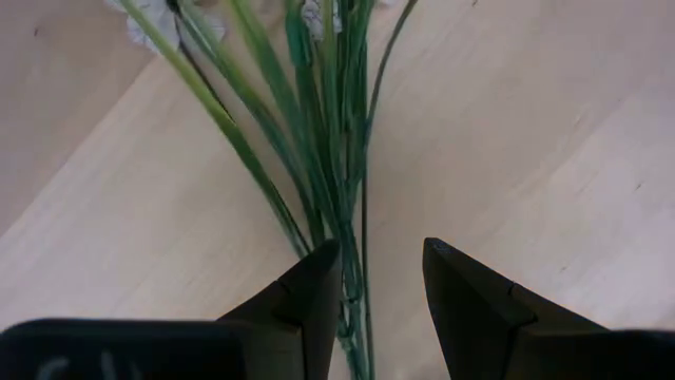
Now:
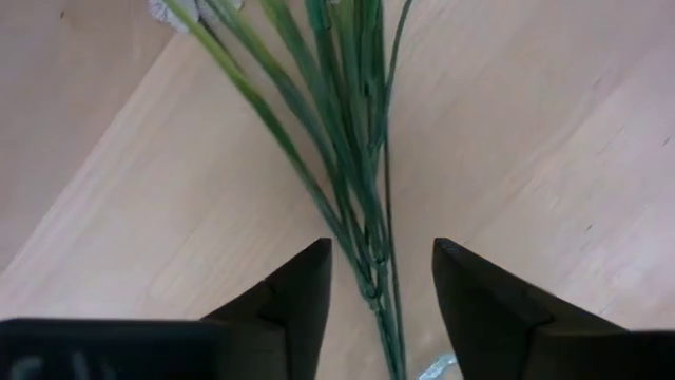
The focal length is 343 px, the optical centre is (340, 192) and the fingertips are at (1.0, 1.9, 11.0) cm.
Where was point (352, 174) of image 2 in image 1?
[328, 209]
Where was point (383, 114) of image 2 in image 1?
[362, 149]
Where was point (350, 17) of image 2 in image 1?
[333, 54]
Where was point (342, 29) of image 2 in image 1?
[324, 66]
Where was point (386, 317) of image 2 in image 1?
[358, 356]
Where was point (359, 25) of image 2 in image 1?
[341, 63]
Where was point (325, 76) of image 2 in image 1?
[305, 110]
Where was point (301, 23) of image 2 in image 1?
[282, 58]
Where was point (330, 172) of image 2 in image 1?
[306, 207]
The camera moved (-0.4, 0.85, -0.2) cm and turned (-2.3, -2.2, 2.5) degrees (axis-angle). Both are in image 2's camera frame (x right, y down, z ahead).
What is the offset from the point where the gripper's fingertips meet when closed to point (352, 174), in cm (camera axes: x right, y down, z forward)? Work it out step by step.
Same point in image 1: (328, 209)
Lens distortion: small
Without the rotation = (328, 209) rotated by (2.3, 2.2, -2.5) degrees = (342, 195)
Parallax in y = 195 - 174 = 21 px
Pixels from centre = 195 - 192 = 3 px
Depth = (focal length × move down - pixels from centre × move ahead) / parallax = (343 × 0.85 - 3 × (-0.2)) / 21 = (291.55 - (-0.6)) / 21 = 292.15 / 21 = 13.9 cm
Right of the camera = (x - centre x) × depth / focal length = (352 - 340) × 13.9 / 343 = 0.5 cm
Down from the camera = (y - centre y) × depth / focal length = (174 - 192) × 13.9 / 343 = -0.7 cm
From the fingertips = (right, down, depth) - fingertips = (0.5, -0.7, 13.9) - (1.0, 1.9, 11.0) = (-0.5, -2.6, 2.9) cm
Would the fingertips close on that exact spot? no
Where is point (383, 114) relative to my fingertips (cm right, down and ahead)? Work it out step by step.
Same point in image 1: (362, 149)
Lens distortion: small
Without the rotation = (362, 149) rotated by (2.3, 2.2, -2.5) degrees = (373, 134)
Parallax in y = 134 - 114 = 20 px
Pixels from centre = 134 - 192 = -58 px
Depth = (focal length × move down - pixels from centre × move ahead) / parallax = (343 × 0.85 - (-58) × (-0.2)) / 20 = (291.55 - 11.6) / 20 = 279.95 / 20 = 14.0 cm
Right of the camera = (x - centre x) × depth / focal length = (383 - 340) × 14.0 / 343 = 1.8 cm
Down from the camera = (y - centre y) × depth / focal length = (114 - 192) × 14.0 / 343 = -3.2 cm
From the fingertips = (right, down, depth) - fingertips = (1.8, -3.2, 14.0) - (1.0, 1.9, 11.0) = (0.8, -5.1, 3.0) cm
Would the fingertips close on that exact spot? no
